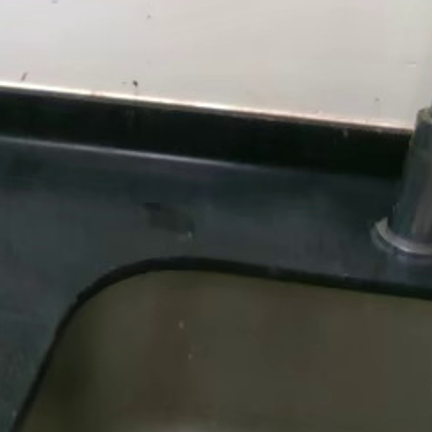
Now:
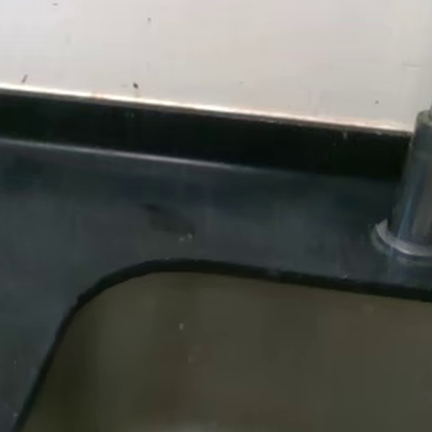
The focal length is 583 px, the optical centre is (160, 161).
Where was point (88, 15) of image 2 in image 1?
[87, 12]
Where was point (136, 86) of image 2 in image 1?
[135, 83]
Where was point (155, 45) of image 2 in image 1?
[155, 42]
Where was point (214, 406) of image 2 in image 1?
[214, 404]
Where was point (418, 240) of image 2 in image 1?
[419, 239]
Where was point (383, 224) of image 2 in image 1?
[383, 223]
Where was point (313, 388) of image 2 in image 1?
[313, 386]
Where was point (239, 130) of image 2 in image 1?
[239, 128]
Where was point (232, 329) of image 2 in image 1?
[231, 328]
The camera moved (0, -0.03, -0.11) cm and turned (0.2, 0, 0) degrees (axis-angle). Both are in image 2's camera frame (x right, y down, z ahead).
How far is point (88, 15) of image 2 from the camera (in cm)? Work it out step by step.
Same point in image 1: (87, 12)
Lens distortion: small
Without the rotation = (87, 12) rotated by (-0.2, 0, 0) degrees = (87, 14)
Parallax in x = 87 - 88 = -1 px, too small to triangulate
Depth: about 48.2 cm
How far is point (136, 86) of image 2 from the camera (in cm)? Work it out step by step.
Same point in image 1: (135, 83)
Lens distortion: small
Without the rotation = (135, 83) rotated by (-0.2, 0, 0) degrees = (135, 85)
Parallax in x = 135 - 136 = -1 px, too small to triangulate
Depth: about 50.2 cm
